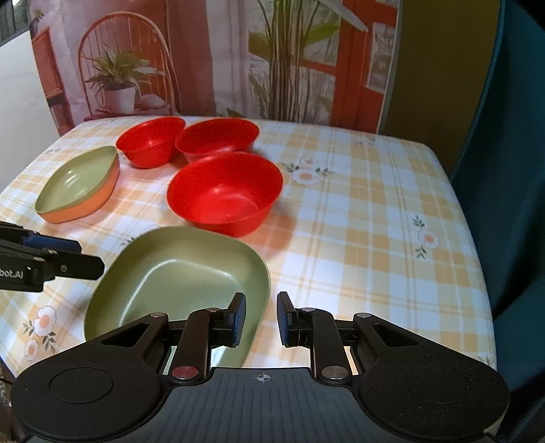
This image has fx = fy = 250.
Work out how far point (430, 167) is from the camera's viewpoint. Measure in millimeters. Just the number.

365

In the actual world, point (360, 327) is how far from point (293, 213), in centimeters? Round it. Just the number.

22

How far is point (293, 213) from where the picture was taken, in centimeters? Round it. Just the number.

29

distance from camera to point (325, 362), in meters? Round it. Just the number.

0.06

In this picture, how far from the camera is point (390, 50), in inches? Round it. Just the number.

13

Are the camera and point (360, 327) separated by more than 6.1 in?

No

